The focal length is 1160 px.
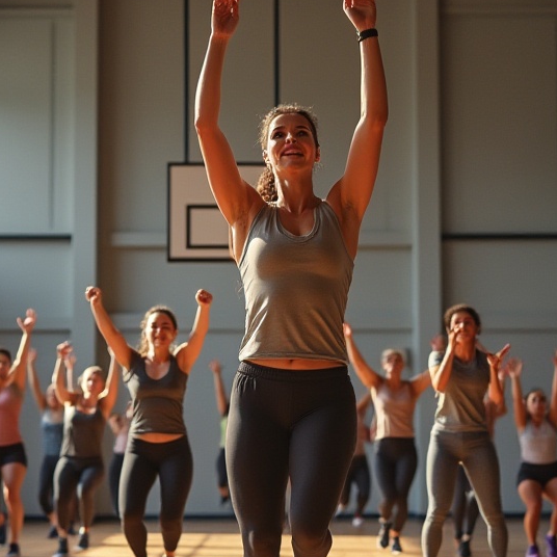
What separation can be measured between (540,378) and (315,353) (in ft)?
37.4

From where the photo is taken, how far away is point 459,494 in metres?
8.40

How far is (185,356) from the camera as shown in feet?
20.5

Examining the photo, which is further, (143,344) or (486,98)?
(486,98)

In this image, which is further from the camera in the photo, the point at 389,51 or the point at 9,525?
the point at 389,51

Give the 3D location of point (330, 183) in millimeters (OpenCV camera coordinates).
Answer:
(651, -1175, 14366)

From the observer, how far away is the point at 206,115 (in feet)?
10.5

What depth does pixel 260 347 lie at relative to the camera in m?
3.09

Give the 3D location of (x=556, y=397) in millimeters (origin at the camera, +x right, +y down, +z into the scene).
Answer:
(1898, 812, 7847)

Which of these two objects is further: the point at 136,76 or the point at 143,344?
the point at 136,76

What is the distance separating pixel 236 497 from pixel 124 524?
3.17 meters

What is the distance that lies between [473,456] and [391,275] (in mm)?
8300

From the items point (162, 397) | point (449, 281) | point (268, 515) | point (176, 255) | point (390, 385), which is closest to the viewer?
point (268, 515)

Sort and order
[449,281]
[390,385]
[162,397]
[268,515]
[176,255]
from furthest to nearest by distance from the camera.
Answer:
[449,281] > [176,255] > [390,385] > [162,397] > [268,515]

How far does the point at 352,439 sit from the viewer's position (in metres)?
3.09

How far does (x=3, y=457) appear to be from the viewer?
877 cm

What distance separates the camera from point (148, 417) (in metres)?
6.12

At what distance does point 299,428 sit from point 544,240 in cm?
1160

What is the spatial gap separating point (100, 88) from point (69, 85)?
15.7 inches

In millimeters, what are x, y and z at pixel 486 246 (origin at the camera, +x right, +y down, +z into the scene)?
(2564, -389, 14223)

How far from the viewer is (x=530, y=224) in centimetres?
1424

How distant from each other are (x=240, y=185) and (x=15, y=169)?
11.7 meters

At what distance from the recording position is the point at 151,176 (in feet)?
47.0
